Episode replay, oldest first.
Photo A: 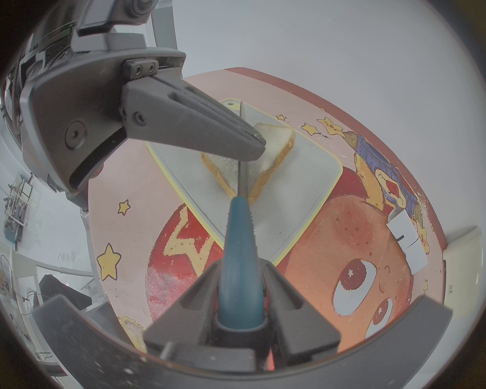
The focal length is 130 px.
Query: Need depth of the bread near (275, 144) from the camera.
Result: Approx. 131 mm
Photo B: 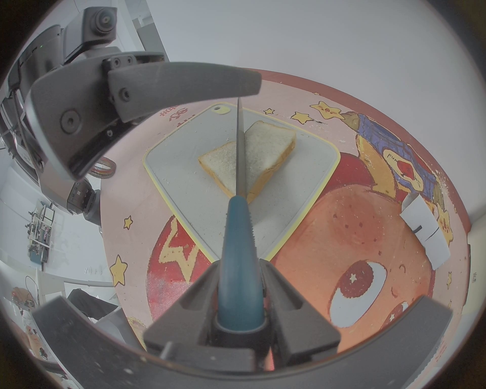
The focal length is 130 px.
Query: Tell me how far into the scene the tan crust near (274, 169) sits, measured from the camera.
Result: Approx. 131 mm
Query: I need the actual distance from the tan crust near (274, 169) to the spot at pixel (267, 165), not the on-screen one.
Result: Approx. 10 mm
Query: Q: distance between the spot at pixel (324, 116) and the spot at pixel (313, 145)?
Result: Approx. 96 mm
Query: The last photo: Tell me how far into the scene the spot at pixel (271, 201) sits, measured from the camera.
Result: Approx. 129 mm
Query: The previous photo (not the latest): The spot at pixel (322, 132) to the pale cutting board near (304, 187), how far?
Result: Approx. 149 mm
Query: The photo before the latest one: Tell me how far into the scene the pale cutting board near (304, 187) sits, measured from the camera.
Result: Approx. 147 mm
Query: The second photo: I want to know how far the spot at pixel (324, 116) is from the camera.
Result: Approx. 189 mm
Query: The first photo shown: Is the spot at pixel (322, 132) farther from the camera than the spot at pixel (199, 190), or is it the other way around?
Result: The spot at pixel (322, 132)
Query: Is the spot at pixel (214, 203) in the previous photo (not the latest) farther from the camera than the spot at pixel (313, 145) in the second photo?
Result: No
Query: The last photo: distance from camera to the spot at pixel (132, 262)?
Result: Approx. 120 mm
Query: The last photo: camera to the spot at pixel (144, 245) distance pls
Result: Approx. 129 mm
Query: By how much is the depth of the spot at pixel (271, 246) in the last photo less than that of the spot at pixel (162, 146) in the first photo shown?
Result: 62 mm
